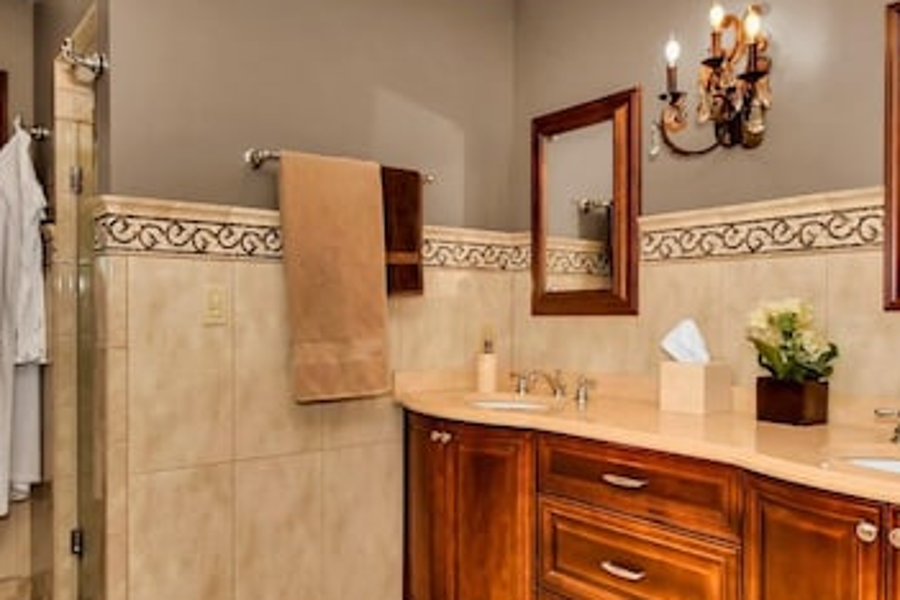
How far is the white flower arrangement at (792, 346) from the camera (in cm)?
197.0
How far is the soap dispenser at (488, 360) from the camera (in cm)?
278.3
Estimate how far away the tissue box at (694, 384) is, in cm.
216.0
